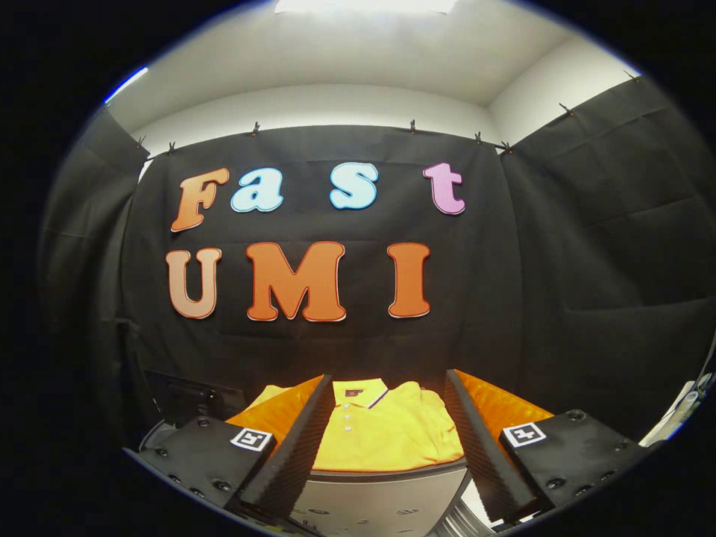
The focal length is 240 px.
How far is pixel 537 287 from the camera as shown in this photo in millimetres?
904

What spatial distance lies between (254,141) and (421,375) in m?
1.548

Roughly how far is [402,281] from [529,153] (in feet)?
3.670

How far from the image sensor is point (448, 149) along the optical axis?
3.881 feet

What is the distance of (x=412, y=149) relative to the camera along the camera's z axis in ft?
3.802

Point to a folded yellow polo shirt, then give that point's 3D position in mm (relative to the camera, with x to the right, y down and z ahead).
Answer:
(384,436), at (32, 317, 311)

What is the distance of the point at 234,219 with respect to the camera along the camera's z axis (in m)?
0.956

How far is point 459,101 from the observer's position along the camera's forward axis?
1.457m

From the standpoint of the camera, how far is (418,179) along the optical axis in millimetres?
1089

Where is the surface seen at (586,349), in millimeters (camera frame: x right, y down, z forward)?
(898, 367, 597)

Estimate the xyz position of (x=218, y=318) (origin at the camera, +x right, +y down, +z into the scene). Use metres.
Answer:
(-0.563, 0.215, 0.848)

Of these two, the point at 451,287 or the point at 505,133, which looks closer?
the point at 451,287

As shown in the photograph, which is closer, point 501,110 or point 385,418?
point 385,418

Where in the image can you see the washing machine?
(377, 503)

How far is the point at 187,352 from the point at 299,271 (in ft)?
2.184

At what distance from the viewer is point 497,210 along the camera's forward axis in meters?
1.077

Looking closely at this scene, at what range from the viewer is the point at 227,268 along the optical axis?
35.17 inches

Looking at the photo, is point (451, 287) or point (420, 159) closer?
point (451, 287)

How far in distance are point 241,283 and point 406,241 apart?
0.693 metres
